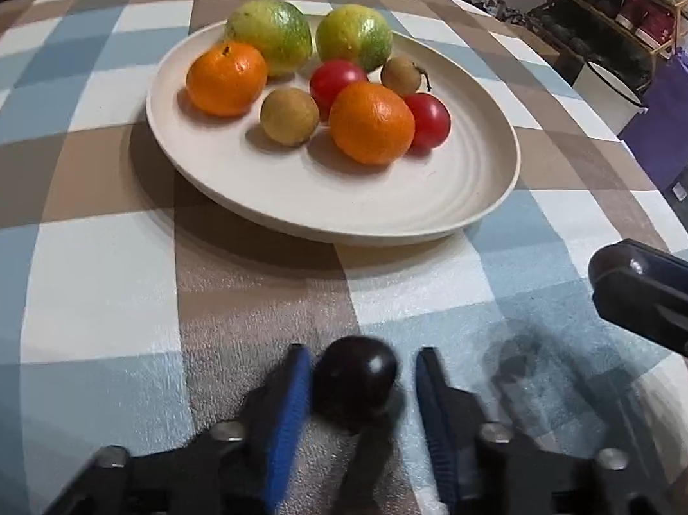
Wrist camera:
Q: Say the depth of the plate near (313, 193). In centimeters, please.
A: About 19.4 cm
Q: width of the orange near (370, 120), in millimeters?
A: About 46 mm
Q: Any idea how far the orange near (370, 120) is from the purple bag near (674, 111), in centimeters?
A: About 147.6 cm
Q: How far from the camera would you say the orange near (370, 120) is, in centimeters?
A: About 18.8 cm
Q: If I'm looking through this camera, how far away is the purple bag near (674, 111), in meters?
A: About 1.027 m
